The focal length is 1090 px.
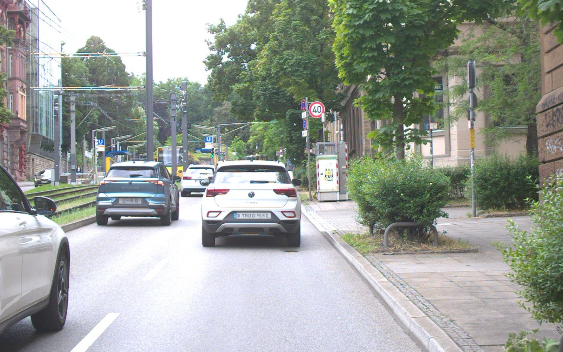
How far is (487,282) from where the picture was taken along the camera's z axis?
1222 centimetres

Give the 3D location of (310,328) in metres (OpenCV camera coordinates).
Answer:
(0.27, 1.40, 10.07)

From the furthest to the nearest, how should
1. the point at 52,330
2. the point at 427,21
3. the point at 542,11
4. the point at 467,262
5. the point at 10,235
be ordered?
1. the point at 427,21
2. the point at 467,262
3. the point at 52,330
4. the point at 10,235
5. the point at 542,11

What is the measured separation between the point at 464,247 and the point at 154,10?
3711cm

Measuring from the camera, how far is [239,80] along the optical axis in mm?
60408

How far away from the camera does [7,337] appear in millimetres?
7684

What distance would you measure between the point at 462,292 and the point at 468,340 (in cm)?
288

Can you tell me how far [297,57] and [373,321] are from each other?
29.8 meters

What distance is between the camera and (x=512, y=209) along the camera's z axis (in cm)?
2418

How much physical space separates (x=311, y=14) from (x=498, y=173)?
57.9 feet

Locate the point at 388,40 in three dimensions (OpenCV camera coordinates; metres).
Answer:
(1.62, -2.03, 16.47)

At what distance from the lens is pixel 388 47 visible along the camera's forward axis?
16612 mm

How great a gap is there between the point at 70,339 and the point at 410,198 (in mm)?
7517

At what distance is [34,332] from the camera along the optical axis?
8.73 metres

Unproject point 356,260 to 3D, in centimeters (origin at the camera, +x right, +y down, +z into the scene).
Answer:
(112, 125, 1613)

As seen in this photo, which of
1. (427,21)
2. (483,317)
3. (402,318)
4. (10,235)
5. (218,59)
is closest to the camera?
(10,235)

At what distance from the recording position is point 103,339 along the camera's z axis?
9356mm

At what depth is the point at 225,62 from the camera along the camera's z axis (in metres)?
61.3

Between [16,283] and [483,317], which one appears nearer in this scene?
[16,283]

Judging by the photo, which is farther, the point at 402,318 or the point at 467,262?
the point at 467,262

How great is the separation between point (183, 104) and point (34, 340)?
69.2 meters

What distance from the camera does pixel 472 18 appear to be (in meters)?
17.5

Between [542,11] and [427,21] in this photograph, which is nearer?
[542,11]
